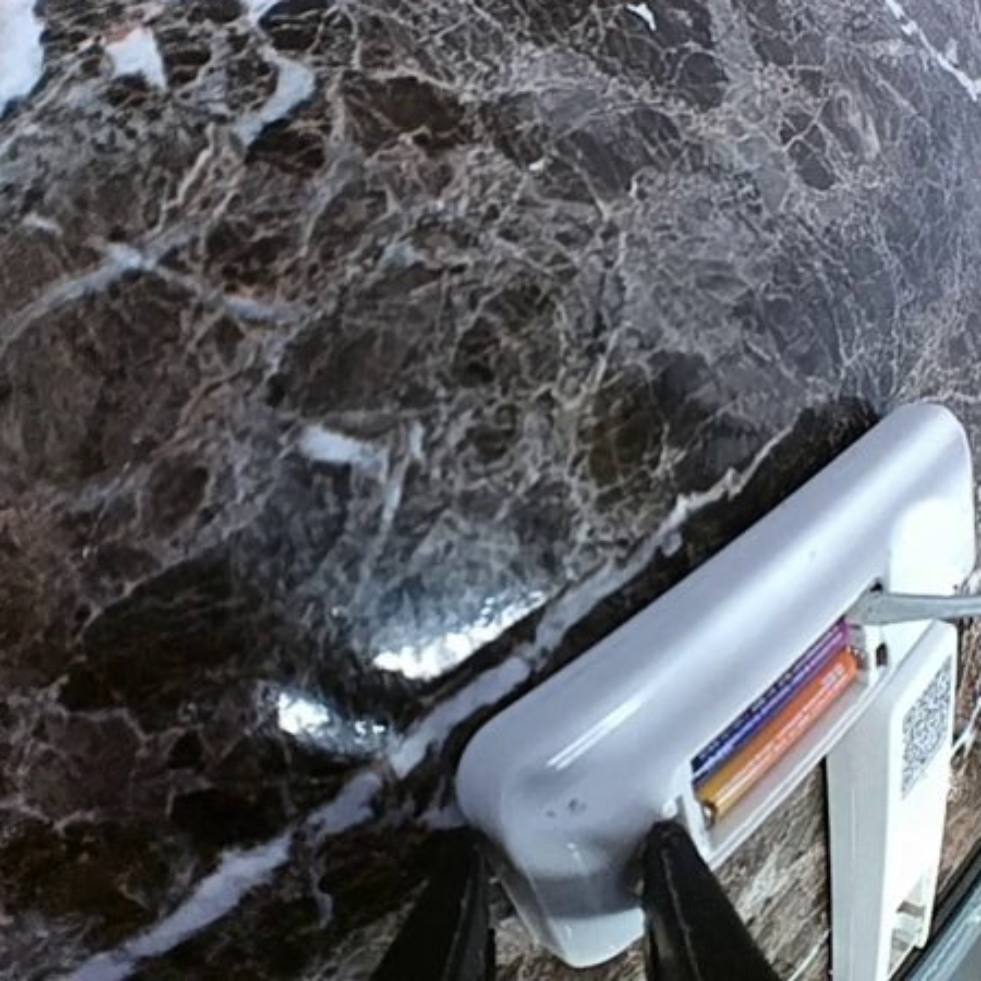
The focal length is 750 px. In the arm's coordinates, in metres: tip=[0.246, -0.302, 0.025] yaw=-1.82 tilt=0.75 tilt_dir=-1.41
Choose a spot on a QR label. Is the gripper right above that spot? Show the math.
QR label: pixel (927, 729)
Where the gripper would land: (570, 857)
Error right in the image ≈ 0.104 m
Error up in the image ≈ -0.020 m (as if seen from straight overhead; perspective puts the point's pixel above the landing spot)
Image right, in the arm's axes = (cos(yaw), sin(yaw)) = (cos(-1.82), sin(-1.82)) = (-0.247, -0.969)
Image up, in the arm's axes = (-sin(yaw), cos(yaw)) = (0.969, -0.247)
Move = error right × image right + error up × image up = 0.104 × (-0.247, -0.969) + (-0.020) × (0.969, -0.247) = (-0.045, -0.096) m
Goal = tip + move = (0.246, -0.302) + (-0.045, -0.096) = (0.201, -0.398) m
Length of the move = √((-0.045)² + (-0.096)²) = 0.106 m
Lined up (within 0.02 m)? 0.106 ≥ 0.02, so no
